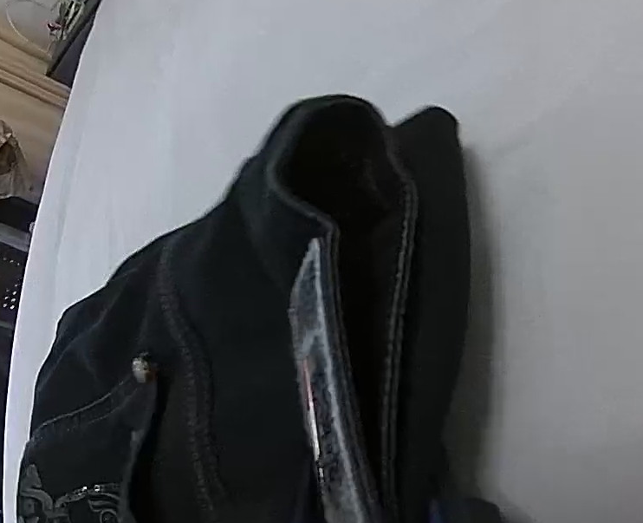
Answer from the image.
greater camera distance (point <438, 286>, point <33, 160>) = point <33, 160>
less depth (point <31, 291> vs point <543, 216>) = point <543, 216>
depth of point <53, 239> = 507 mm
